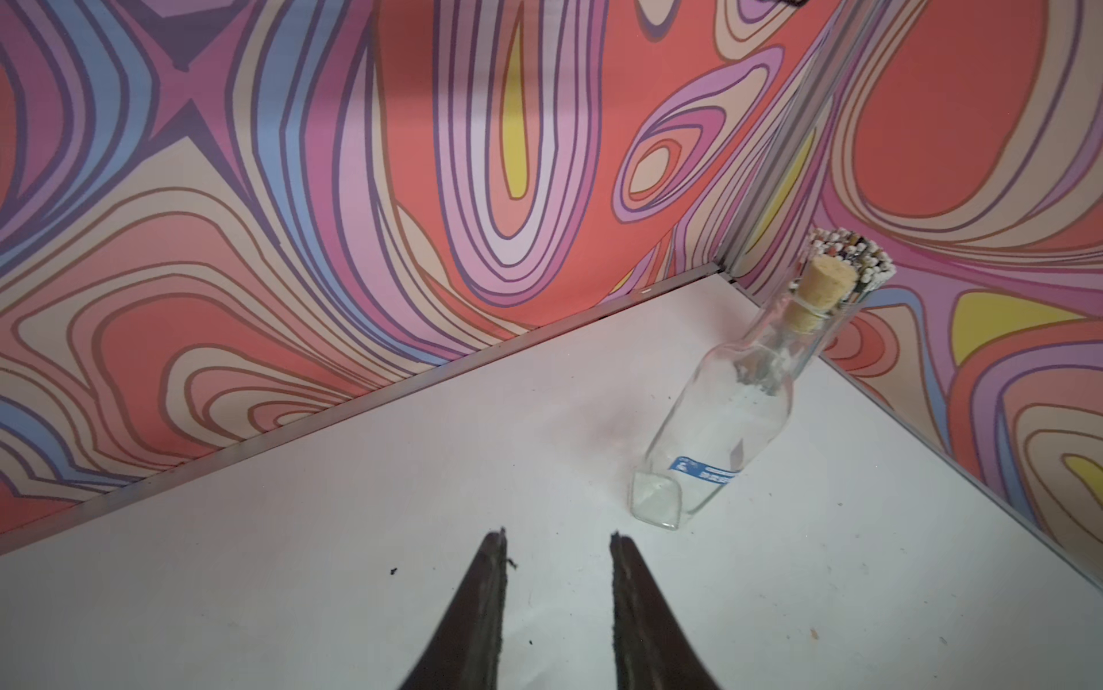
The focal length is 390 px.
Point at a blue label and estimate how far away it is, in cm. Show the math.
Location: (687, 466)
Endpoints: (674, 462), (731, 479)
Span in the image = √((731 - 674)² + (479 - 462)²) = 59 px
Real span ≈ 4.4 cm
Depth = focal length × real span / span in the image = 390 × 4.4 / 59 = 29.1 cm
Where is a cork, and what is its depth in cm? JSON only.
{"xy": [829, 279], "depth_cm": 19.5}
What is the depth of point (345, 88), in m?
0.27
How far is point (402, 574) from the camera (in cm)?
32.0
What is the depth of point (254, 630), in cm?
28.4
